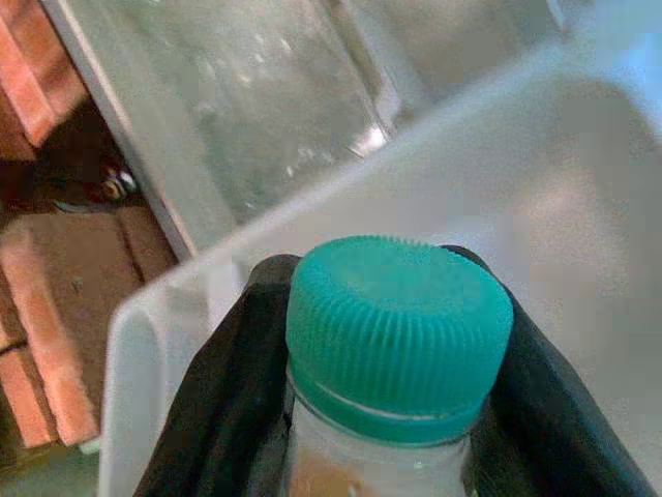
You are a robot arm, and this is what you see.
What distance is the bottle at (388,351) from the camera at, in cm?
Roughly 5.3cm
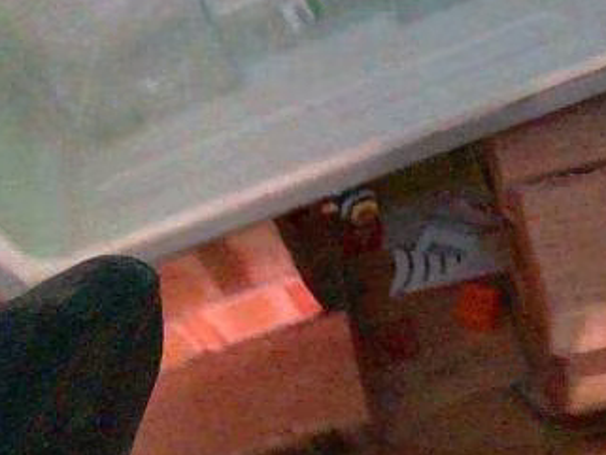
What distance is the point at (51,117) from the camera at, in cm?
Roughly 50.6cm
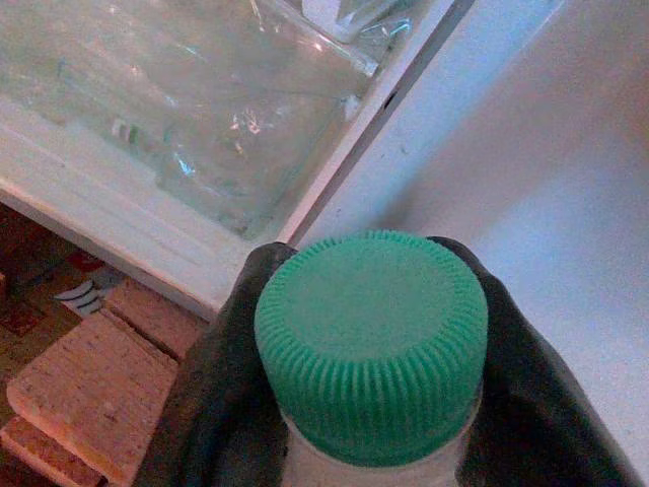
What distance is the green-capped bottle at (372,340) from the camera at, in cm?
Roughly 5.6cm
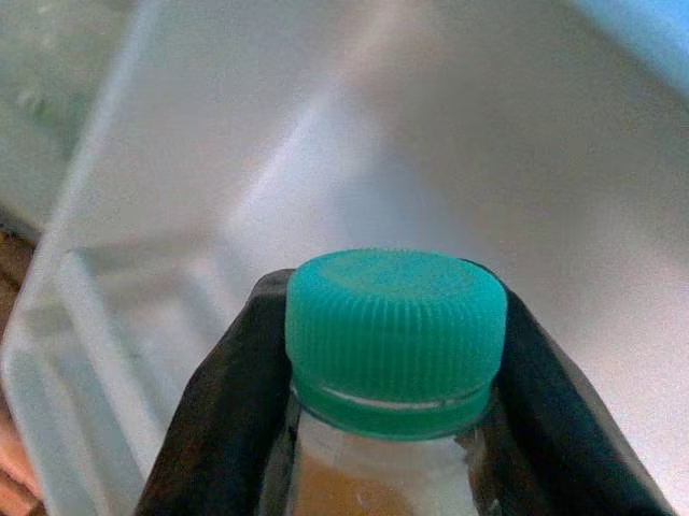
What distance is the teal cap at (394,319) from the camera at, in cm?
Roughly 5.5cm
